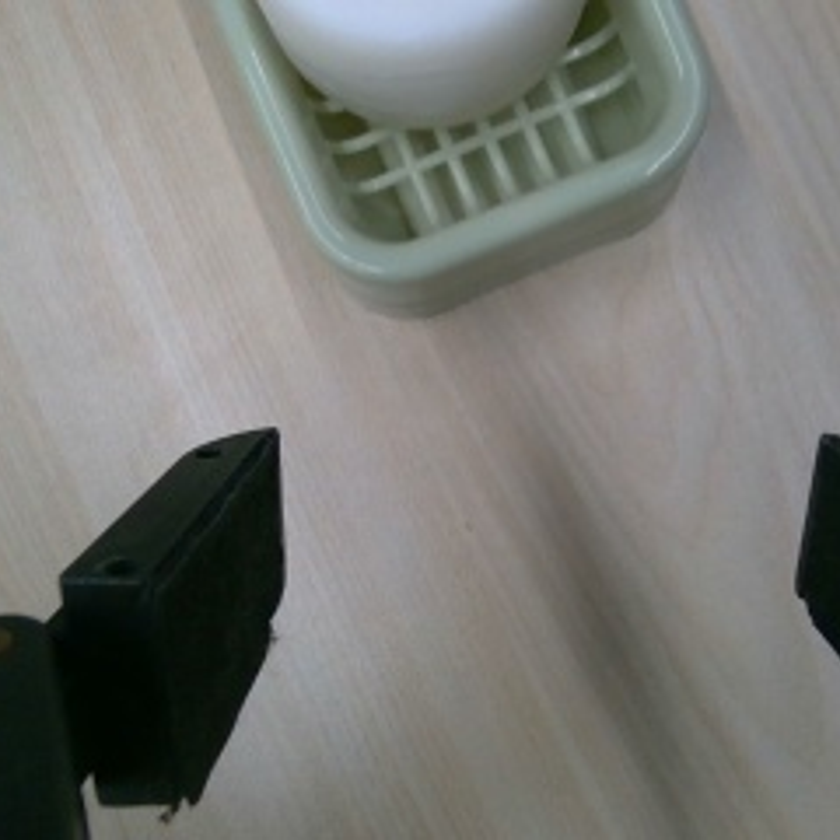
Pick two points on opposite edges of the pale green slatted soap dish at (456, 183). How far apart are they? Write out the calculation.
Actual size ≈ 7.9 cm
Edge pixels: (278, 157), (687, 157)
Size in the image = 687 - 278 = 409 px
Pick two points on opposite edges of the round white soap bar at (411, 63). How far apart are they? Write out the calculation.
Actual size ≈ 4.7 cm
Edge pixels: (295, 63), (551, 63)
Size in the image = 551 - 295 = 256 px
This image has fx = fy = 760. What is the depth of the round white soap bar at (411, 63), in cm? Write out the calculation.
Depth = focal length * actual size / size in the image = 760 * 4.7 / 256 = 14.0 cm
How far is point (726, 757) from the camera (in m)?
0.177
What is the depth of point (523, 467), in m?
0.179
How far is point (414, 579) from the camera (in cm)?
18.0
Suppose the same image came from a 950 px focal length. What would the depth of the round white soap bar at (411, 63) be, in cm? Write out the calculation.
Depth = focal length * actual size / size in the image = 950 * 4.7 / 256 = 17.4 cm
